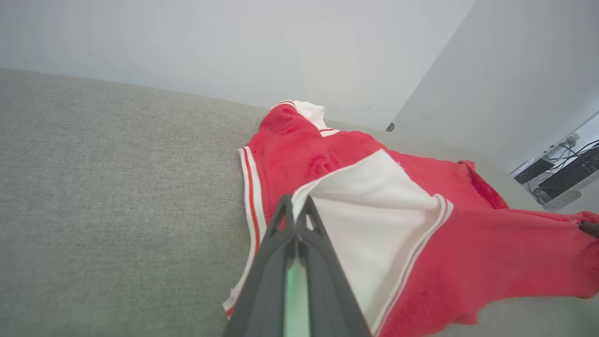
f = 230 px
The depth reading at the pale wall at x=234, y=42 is 44.4 cm.
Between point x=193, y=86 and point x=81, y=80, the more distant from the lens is point x=193, y=86.
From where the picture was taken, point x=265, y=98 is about 54.4 cm away.
